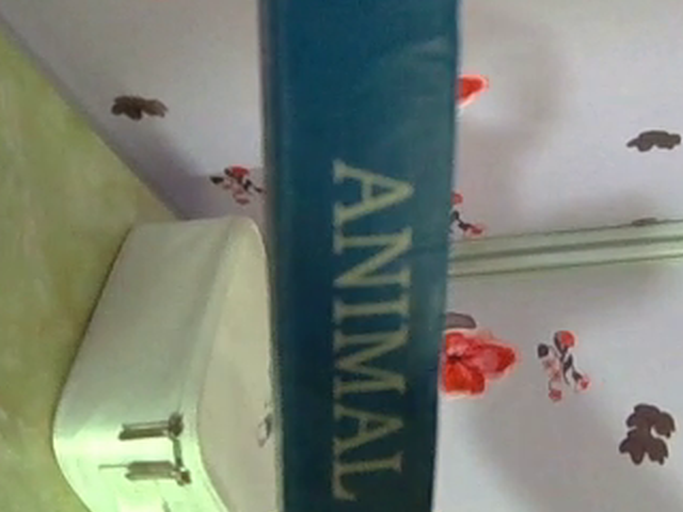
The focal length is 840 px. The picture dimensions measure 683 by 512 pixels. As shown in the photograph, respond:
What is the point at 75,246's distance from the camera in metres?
0.567

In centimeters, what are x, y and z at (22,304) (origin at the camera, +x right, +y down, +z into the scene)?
(-19.1, 2.9, 50.1)

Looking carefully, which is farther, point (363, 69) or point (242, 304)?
point (242, 304)

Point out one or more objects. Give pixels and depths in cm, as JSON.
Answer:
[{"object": "book", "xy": [361, 246], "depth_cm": 4.6}]

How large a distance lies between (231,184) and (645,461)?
45.2 cm

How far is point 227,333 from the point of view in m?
0.564

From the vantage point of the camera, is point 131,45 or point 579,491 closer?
point 131,45

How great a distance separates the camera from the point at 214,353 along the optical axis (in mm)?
539

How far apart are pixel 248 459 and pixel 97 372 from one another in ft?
0.404

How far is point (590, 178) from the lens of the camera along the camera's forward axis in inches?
29.11

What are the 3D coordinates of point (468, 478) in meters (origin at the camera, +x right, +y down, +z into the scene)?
(0.120, 0.211, 0.797)

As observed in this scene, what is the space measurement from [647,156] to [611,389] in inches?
8.99

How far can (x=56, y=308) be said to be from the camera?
0.537 metres

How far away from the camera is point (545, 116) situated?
2.131 feet

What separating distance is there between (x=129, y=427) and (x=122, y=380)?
0.035 metres

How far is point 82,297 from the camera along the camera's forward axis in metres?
0.568

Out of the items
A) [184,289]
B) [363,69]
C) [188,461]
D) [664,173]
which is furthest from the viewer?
[664,173]

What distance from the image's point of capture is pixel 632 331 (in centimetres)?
81.1
